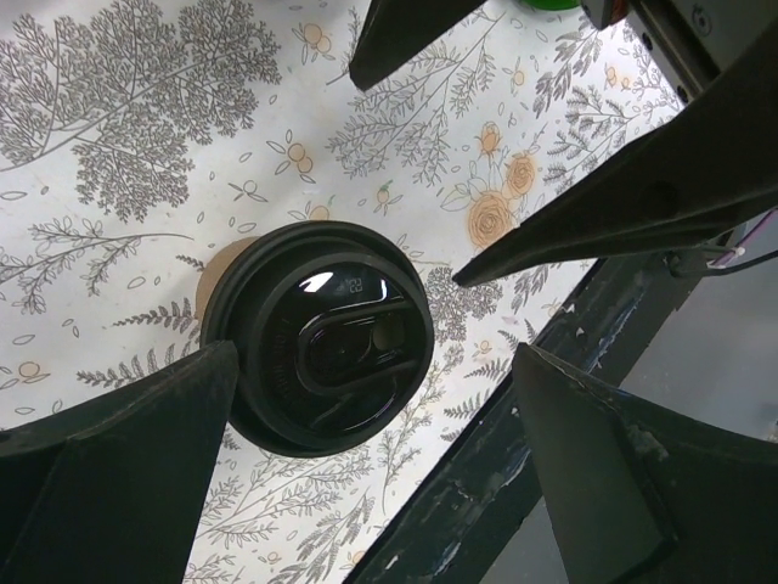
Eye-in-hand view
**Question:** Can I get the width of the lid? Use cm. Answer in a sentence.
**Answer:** The estimated width of the lid is 6.8cm.

